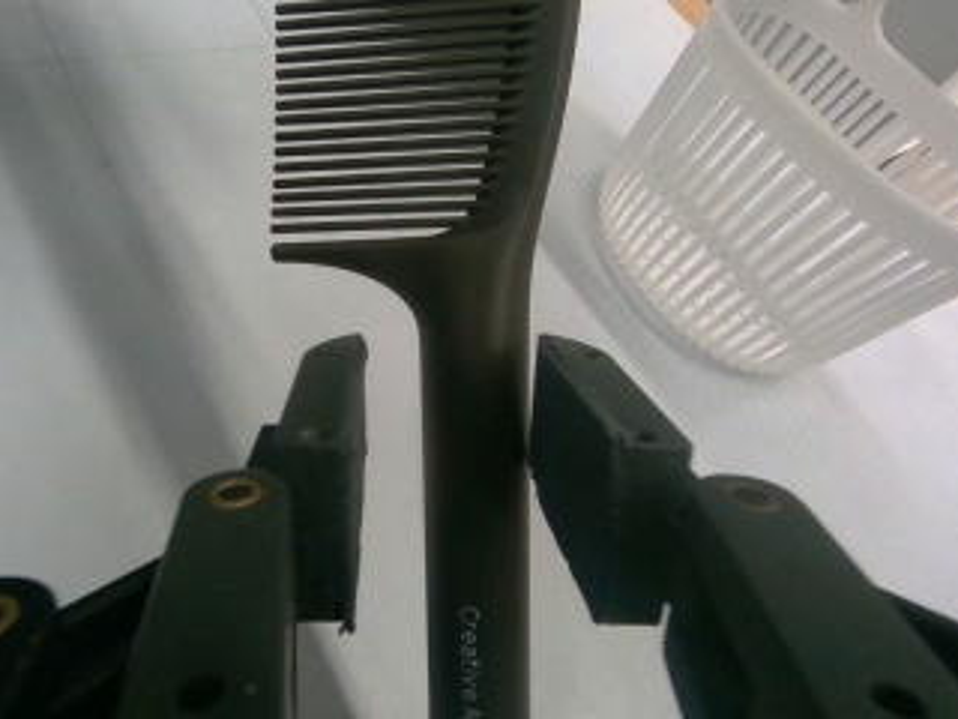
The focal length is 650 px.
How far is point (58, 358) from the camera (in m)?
0.19
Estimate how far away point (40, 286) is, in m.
0.20
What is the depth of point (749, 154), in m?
0.21
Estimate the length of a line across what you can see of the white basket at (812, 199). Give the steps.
Real span ≈ 12.5 cm
Edges: (676, 61), (911, 317)
Span in pixels = √((911 - 676)² + (317 - 61)²) = 348 px
